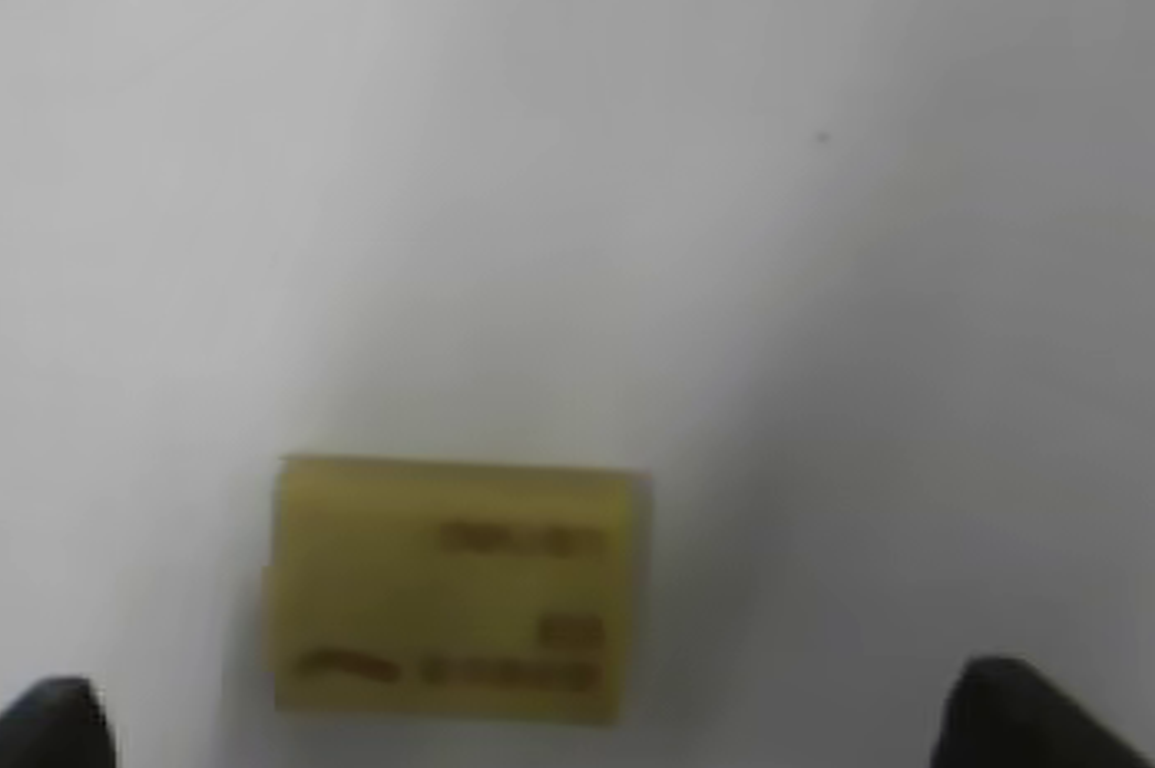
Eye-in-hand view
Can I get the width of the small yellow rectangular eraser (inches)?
0.9 in
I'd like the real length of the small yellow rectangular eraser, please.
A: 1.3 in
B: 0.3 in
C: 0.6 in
A
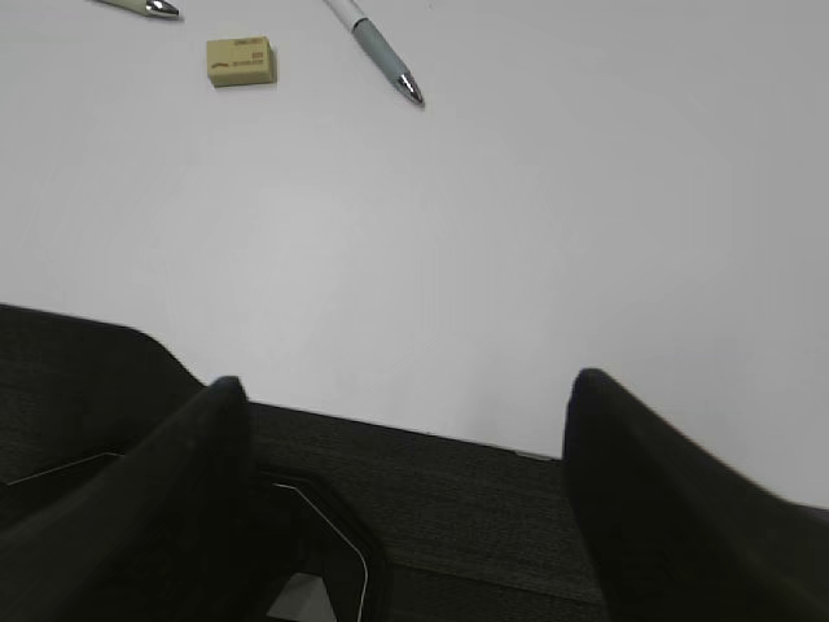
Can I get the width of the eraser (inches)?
0.9 in
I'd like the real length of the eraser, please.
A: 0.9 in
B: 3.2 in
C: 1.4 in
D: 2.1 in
C
